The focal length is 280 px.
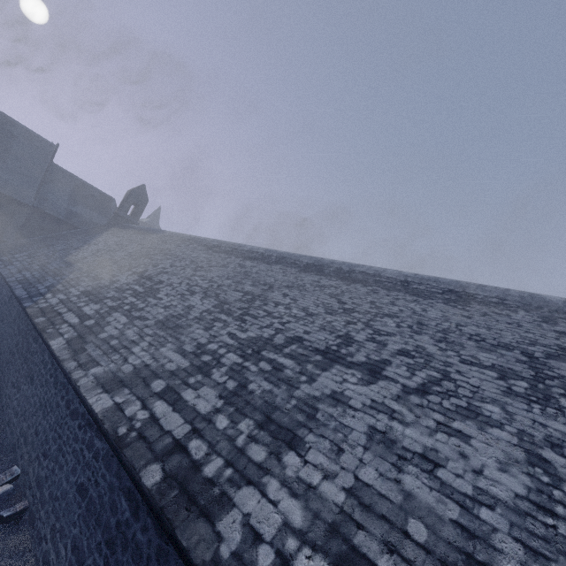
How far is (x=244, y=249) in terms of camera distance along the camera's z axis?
14.7 m

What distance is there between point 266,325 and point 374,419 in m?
3.84

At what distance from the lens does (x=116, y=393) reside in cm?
566

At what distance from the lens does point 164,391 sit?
561 cm

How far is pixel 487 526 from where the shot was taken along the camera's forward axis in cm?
316

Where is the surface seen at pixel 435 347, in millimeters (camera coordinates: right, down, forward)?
(3331, 1400, 6180)

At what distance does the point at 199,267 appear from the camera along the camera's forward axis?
42.2ft

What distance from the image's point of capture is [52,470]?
18.7ft

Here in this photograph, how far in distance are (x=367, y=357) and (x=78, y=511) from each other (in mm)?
5876

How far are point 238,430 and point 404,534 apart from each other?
8.46 feet

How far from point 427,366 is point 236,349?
412cm

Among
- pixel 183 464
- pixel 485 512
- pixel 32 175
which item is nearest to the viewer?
pixel 485 512

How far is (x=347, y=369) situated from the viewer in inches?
226

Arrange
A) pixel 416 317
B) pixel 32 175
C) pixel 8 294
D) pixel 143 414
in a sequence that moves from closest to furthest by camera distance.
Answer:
pixel 143 414 → pixel 416 317 → pixel 8 294 → pixel 32 175

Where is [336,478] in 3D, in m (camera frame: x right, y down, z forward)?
(0.72, 2.61, 3.79)

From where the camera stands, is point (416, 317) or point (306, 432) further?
point (416, 317)

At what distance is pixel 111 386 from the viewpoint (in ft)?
19.3

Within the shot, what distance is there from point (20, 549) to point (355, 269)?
35.4ft

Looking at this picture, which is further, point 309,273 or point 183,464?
point 309,273

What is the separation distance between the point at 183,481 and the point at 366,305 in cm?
617

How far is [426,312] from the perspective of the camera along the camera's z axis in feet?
25.0

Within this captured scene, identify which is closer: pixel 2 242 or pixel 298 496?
pixel 298 496

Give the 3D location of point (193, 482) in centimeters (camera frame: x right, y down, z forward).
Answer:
(-124, 277, 392)
